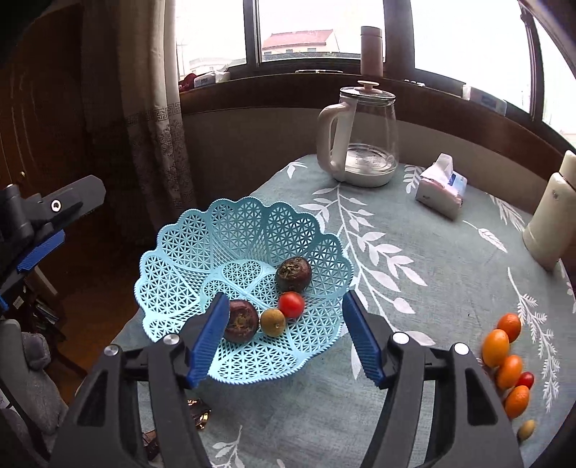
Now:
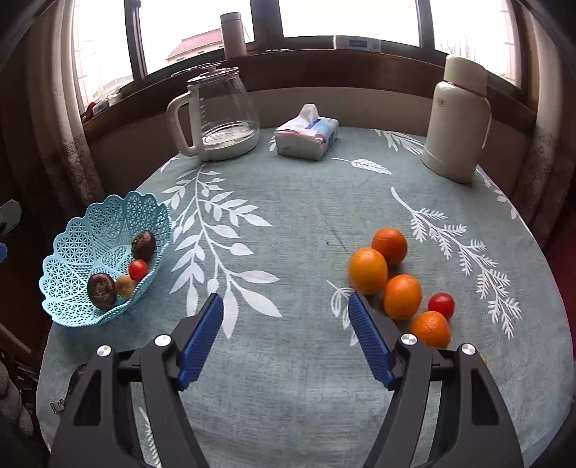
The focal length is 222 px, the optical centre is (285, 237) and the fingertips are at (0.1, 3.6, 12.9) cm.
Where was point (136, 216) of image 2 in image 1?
[281, 233]
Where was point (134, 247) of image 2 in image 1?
[285, 274]
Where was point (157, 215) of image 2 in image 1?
[316, 242]
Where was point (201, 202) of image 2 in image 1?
[353, 236]
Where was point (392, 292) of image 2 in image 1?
[507, 368]
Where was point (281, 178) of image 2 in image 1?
[429, 233]
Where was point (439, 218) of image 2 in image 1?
[533, 305]
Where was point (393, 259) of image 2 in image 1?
[511, 340]
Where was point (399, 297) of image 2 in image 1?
[510, 372]
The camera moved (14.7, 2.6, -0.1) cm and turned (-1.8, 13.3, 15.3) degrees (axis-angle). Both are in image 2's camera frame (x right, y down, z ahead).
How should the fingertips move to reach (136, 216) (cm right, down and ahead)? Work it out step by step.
Same point in image 1: (281, 233)
Lens distortion: too large to triangulate
Depth ≈ 27.0 cm
Right of the camera ≈ -21.8 cm
Down from the camera ≈ -3.0 cm
Offset = (right, down, depth) - fingertips = (-21.8, -3.0, 27.0) - (0.1, 3.6, 12.9) = (-21.9, -6.6, 14.1) cm
Would the fingertips close on that exact spot? no
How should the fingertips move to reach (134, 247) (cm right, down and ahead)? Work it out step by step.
Same point in image 1: (285, 274)
Lens distortion: too large to triangulate
Depth ≈ 22.9 cm
Right of the camera ≈ -18.9 cm
Down from the camera ≈ 1.2 cm
Offset = (right, down, depth) - fingertips = (-18.9, 1.2, 22.9) - (0.1, 3.6, 12.9) = (-19.0, -2.4, 10.0) cm
Would the fingertips close on that exact spot? no
